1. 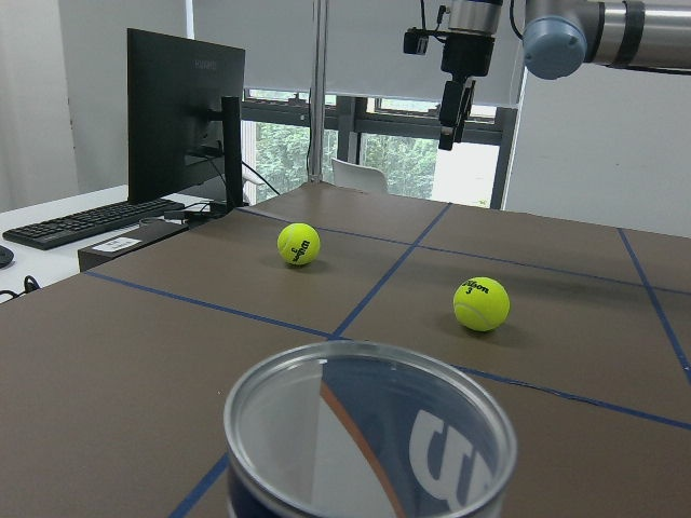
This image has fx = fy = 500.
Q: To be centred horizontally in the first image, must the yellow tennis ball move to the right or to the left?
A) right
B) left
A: B
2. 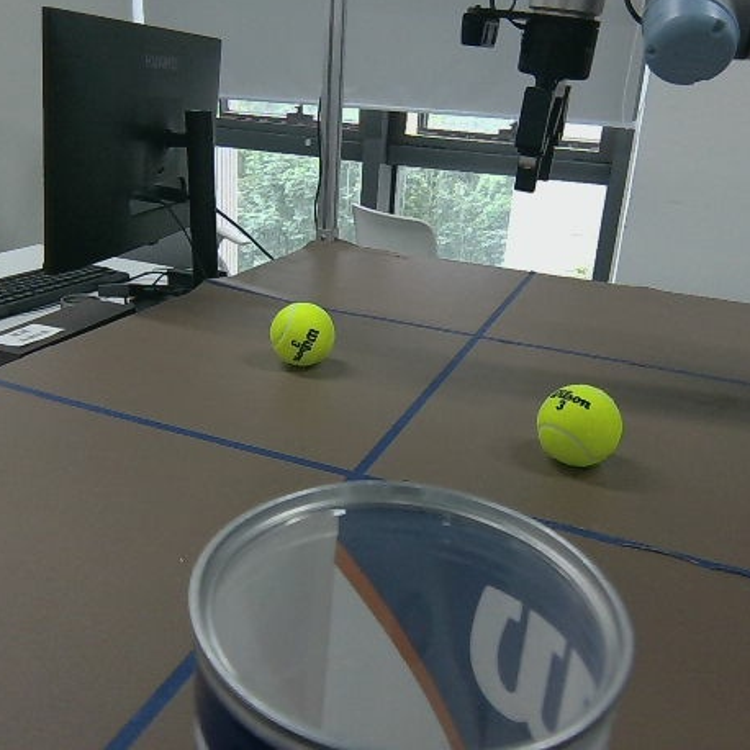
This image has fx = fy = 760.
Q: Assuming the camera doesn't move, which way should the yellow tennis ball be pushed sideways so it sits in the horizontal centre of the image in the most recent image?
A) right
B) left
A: B
